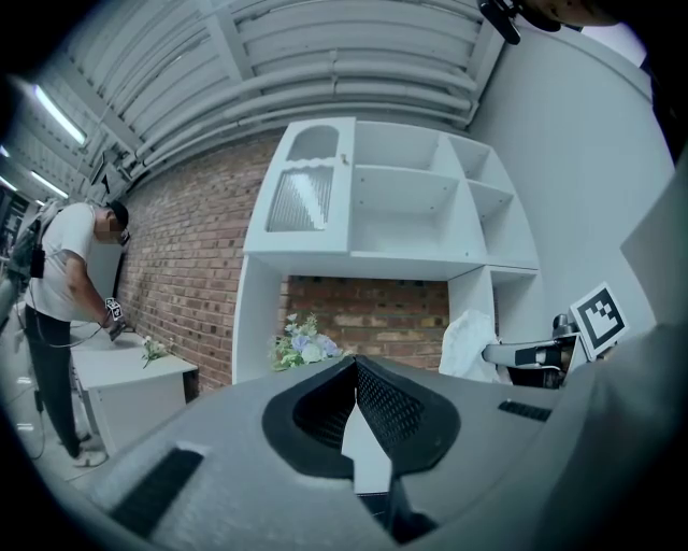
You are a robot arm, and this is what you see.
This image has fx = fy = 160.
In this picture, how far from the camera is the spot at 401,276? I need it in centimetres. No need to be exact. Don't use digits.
Fifty-seven centimetres
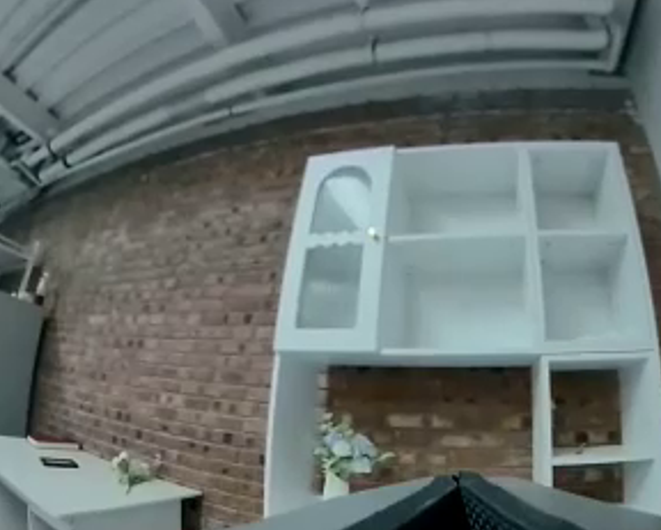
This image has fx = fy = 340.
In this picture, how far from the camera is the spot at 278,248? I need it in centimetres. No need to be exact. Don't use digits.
One hundred forty-seven centimetres
